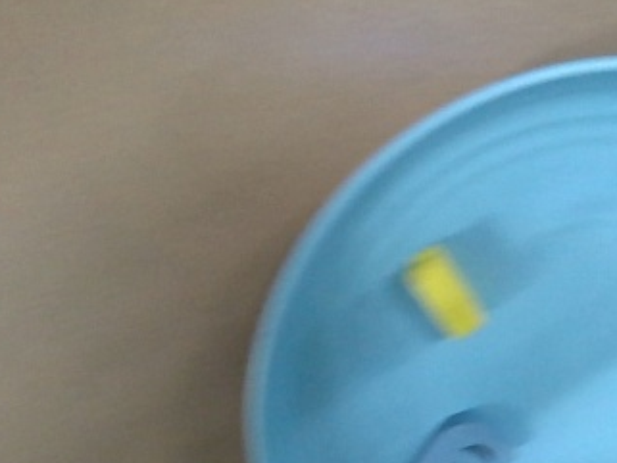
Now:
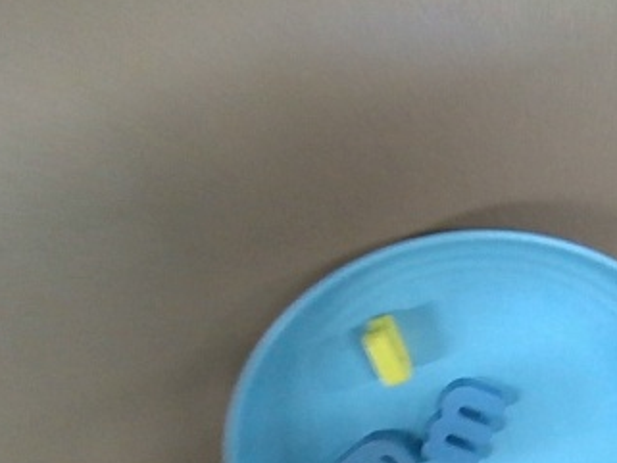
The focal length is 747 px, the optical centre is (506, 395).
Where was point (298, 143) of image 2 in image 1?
[259, 20]
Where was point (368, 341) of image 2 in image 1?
[416, 288]
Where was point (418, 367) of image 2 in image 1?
[494, 310]
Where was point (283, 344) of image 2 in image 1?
[300, 312]
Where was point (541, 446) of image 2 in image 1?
out of view
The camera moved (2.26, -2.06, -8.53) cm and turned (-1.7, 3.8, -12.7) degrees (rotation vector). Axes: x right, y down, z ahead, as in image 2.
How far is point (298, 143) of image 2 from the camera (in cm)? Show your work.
Match in image 1: (259, 20)
Lens distortion: small
Corrected for the turn = (259, 20) rotated by (1.7, -3.8, 12.7) degrees = (294, -69)
Parallax in y = -69 - 143 = -212 px
Pixels from centre = -69 - 395 = -464 px
Depth = (focal length * move down - pixels from centre * move ahead) / parallax = (747 * (-2.06) - (-464) * (-8.53)) / (-212) = (-1538.82 - 3957.92) / (-212) = -5496.74 / (-212) = 25.9 cm
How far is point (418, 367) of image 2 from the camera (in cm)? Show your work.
Match in image 1: (494, 310)
Lens distortion: small
Corrected for the turn = (494, 310) rotated by (1.7, -3.8, 12.7) degrees = (466, 281)
Parallax in y = 281 - 367 = -86 px
Pixels from centre = 281 - 395 = -114 px
Depth = (focal length * move down - pixels from centre * move ahead) / parallax = (747 * (-2.06) - (-114) * (-8.53)) / (-86) = (-1538.82 - 972.42) / (-86) = -2511.24 / (-86) = 29.2 cm
